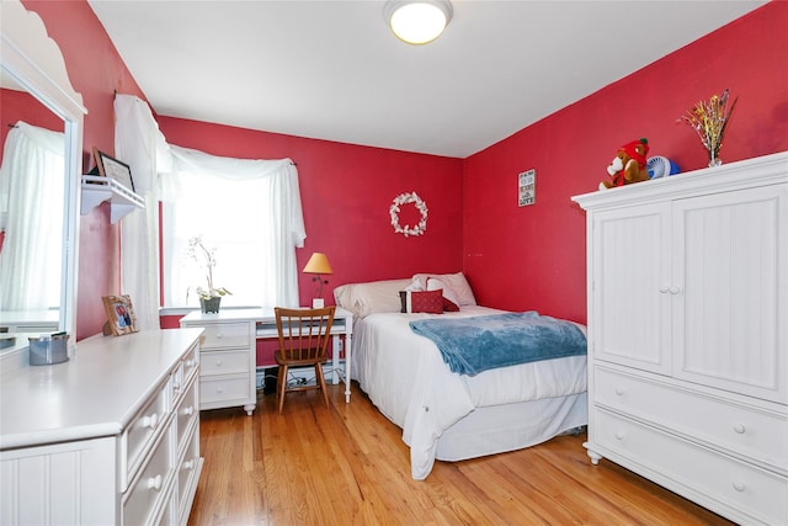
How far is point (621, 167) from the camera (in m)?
2.26
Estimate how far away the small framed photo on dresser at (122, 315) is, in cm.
192.2
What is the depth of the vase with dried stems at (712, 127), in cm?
188.9
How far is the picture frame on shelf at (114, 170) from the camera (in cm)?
197.2
